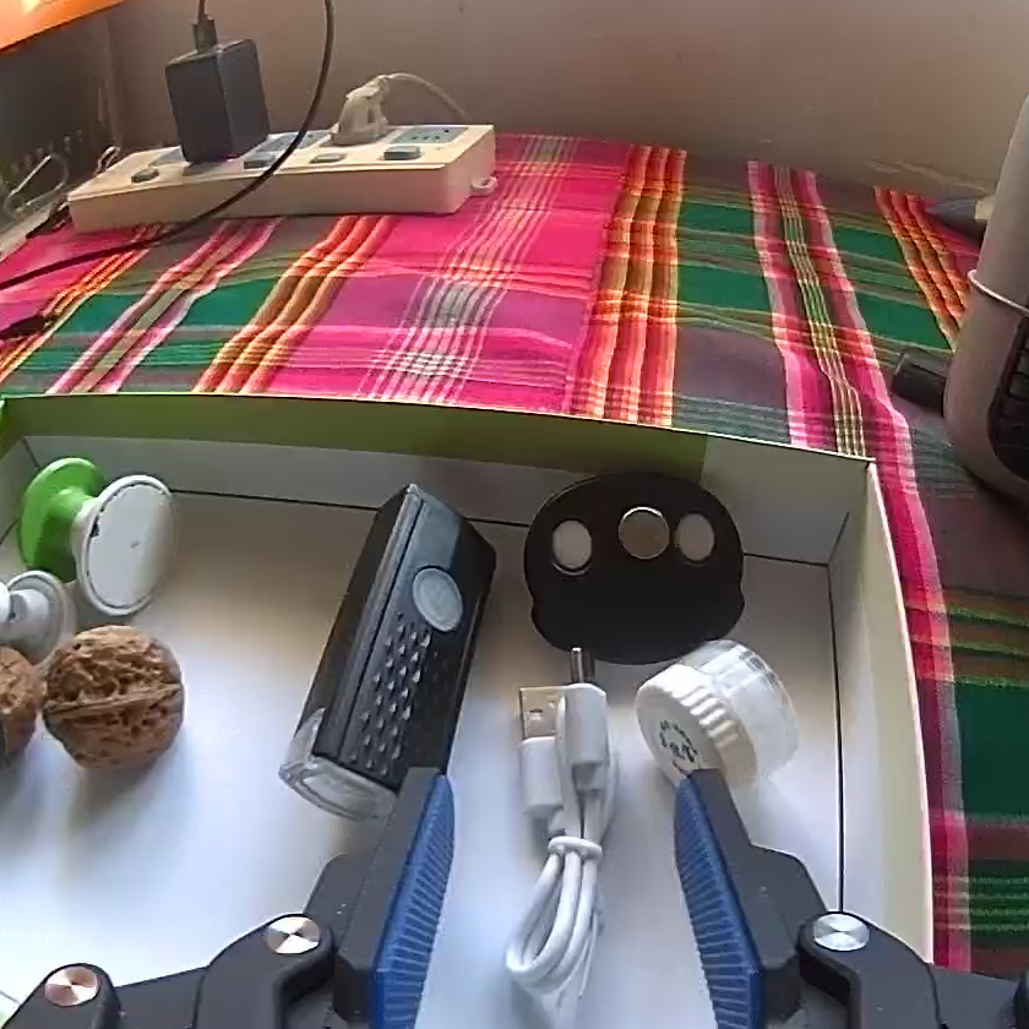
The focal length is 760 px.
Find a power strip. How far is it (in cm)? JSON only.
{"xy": [429, 169], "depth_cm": 30.1}
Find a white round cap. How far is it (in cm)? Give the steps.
Pixel: (708, 711)
Endpoints: (686, 656), (749, 782)
Size in pixels = √((749 - 686)² + (782 - 656)²) = 141 px
Actual size ≈ 2.5 cm
Depth = focal length · actual size / size in pixels = 760 · 2.5 / 141 = 13.5 cm
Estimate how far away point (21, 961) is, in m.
0.112
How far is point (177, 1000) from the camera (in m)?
0.069
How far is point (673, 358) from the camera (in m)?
0.237
